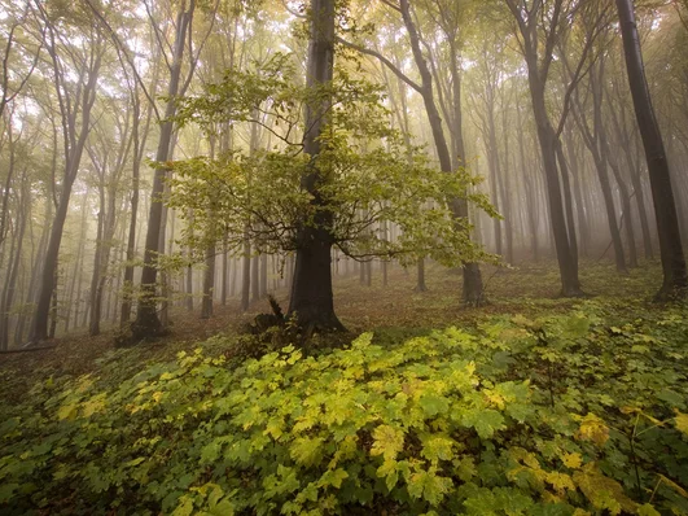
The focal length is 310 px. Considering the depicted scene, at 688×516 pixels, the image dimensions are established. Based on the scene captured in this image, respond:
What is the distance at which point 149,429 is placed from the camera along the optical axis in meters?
4.08

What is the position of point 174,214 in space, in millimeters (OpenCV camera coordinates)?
(-14418, -3676, 26331)

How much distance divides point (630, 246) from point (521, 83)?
12404mm

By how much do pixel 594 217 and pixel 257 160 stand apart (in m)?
42.6

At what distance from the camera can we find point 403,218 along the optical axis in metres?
5.07

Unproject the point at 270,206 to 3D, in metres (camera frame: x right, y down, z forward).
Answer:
(-1.28, -0.88, 5.35)

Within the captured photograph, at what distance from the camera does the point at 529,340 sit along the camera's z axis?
455 centimetres

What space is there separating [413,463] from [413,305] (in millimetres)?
8472

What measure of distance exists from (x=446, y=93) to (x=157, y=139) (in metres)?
19.0

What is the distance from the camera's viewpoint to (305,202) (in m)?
5.24

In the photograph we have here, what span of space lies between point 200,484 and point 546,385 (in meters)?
4.07

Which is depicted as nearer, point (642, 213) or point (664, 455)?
point (664, 455)

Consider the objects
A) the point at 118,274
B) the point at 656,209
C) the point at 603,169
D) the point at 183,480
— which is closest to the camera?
the point at 183,480

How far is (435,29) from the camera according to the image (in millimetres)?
14019

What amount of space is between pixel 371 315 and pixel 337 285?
1096cm

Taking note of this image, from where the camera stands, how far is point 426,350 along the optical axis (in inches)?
170

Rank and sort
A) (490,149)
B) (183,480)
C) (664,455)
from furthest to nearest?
1. (490,149)
2. (183,480)
3. (664,455)

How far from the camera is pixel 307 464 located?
269 cm

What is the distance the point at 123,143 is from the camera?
16005 mm

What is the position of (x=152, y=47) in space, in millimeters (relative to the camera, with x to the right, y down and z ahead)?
(-8880, -9746, 14360)

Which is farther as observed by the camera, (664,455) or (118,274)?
(118,274)

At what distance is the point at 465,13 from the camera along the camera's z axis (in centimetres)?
1124

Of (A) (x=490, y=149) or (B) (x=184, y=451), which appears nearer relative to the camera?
(B) (x=184, y=451)
